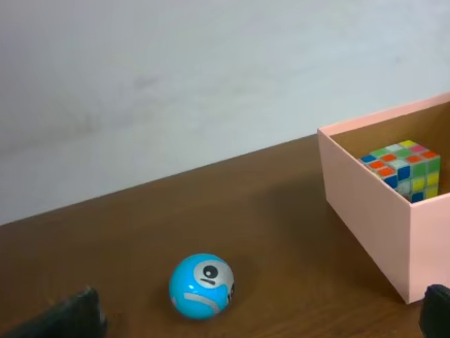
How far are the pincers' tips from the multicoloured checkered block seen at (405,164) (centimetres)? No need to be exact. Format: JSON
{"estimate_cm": 32}
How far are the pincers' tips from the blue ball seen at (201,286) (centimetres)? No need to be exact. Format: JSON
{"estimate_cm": 20}
